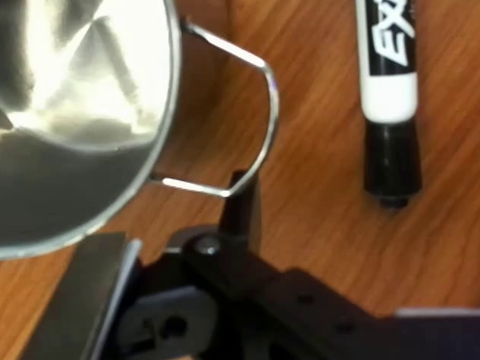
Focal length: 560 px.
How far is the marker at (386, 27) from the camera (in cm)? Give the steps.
Physical span ≈ 1.6 cm
Endpoints: (357, 30), (414, 26)
Span in pixels = √((414 - 357)² + (30 - 26)²) = 57 px
Distance = focal length · physical span / span in pixels = 560 · 1.6 / 57 = 15.7 cm
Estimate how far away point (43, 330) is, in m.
0.09
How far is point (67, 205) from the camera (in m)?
0.15
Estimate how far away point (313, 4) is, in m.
0.17
